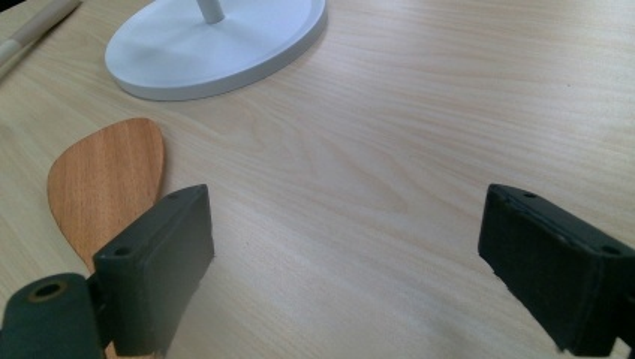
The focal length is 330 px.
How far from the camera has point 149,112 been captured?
0.245 meters

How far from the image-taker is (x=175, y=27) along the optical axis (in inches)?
11.90

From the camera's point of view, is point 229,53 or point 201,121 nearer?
point 201,121

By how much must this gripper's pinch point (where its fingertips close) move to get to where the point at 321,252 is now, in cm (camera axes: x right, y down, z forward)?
(-0.7, 2.8, 4.2)

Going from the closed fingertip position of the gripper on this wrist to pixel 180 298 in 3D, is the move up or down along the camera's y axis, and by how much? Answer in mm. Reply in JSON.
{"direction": "down", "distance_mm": 22}

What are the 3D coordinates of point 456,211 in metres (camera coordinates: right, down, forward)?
(0.067, 0.016, 0.156)

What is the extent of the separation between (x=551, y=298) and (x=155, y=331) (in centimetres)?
8.5

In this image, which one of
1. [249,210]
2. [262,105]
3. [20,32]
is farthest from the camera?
[20,32]

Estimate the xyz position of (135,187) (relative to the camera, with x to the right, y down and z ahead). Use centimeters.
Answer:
(-10.7, 0.5, 19.0)

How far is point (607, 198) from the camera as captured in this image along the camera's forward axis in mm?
149

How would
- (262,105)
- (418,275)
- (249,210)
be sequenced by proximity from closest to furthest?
(418,275), (249,210), (262,105)

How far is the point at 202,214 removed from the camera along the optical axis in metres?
0.091

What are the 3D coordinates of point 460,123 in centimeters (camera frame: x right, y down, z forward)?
(8.4, -3.3, 19.0)

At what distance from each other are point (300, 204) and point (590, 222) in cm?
13.3

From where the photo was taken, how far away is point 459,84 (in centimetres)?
21.1

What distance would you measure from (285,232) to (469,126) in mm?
121

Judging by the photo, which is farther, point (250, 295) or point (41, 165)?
point (41, 165)

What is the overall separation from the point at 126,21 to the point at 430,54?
0.977 ft

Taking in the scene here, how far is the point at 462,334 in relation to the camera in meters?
0.124

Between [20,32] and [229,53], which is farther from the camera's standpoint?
[20,32]

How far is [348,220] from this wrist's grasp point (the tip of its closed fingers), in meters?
0.052

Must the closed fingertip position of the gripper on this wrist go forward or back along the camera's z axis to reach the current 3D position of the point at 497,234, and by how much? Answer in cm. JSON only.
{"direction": "back", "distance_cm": 2.5}

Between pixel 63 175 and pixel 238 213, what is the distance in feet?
0.412

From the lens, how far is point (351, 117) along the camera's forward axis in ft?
0.680

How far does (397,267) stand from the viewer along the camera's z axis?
5.67 inches

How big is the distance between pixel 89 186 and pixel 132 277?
17.2 centimetres

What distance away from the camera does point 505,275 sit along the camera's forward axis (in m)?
0.086
